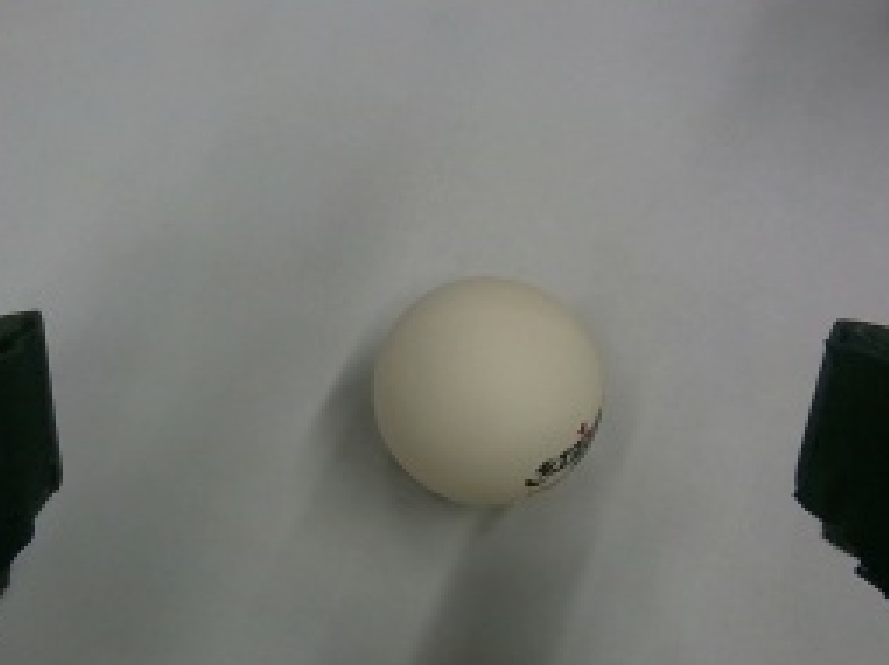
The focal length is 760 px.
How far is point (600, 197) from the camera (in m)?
0.178
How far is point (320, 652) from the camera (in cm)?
13.7
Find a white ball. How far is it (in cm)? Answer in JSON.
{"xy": [488, 383], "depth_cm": 11.9}
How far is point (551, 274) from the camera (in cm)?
16.9
